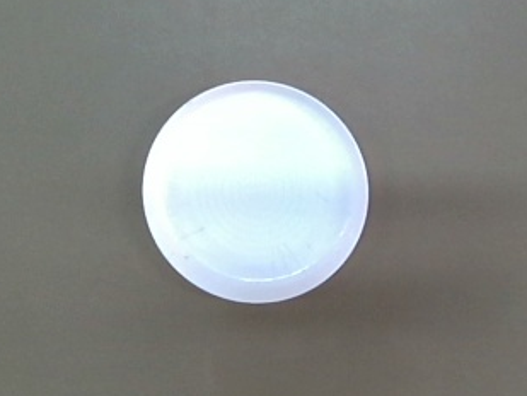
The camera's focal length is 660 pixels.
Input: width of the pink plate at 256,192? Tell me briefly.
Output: Looks like 18.5 cm.
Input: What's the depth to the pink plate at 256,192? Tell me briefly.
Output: 54.6 cm or so.
